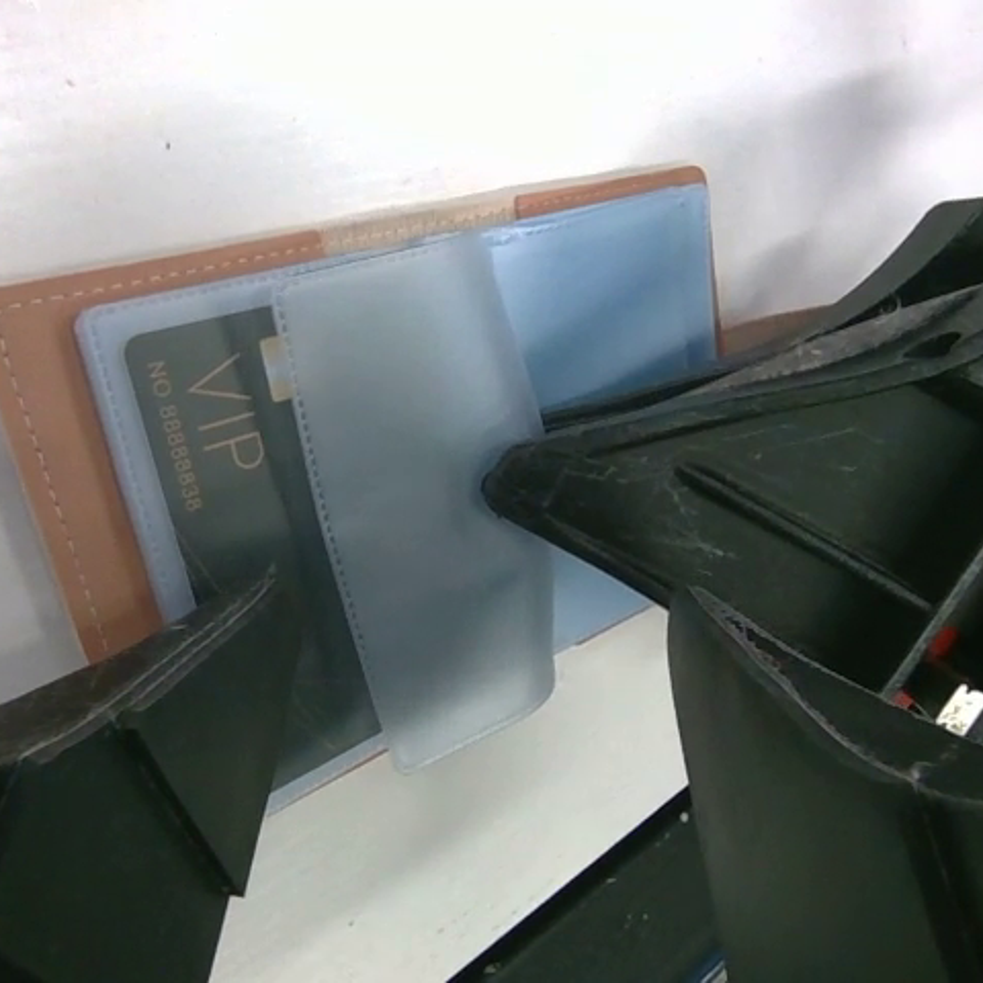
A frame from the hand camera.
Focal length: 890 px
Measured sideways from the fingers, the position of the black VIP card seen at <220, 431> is 43 mm left.
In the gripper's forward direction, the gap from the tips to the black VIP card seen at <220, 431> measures 21 mm.
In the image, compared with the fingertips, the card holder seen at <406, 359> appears higher.
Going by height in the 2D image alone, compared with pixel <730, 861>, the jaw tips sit higher.
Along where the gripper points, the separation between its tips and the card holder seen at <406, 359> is 44 mm.
